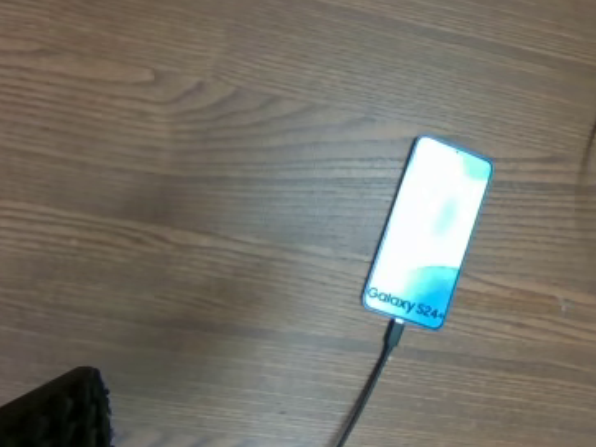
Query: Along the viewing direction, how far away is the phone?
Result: 459 millimetres
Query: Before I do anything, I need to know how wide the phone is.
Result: 75 millimetres
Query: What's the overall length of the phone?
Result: 154 millimetres
